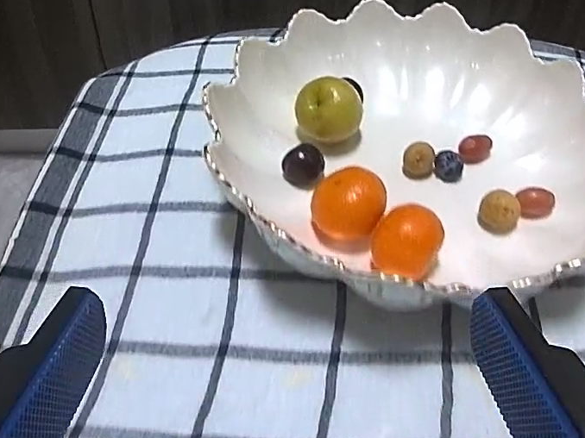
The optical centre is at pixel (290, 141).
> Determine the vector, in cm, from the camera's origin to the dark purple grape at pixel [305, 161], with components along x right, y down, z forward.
(1.1, 0.6, 34.4)
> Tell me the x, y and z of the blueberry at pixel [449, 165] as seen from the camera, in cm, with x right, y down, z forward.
(11.0, 1.0, 35.1)
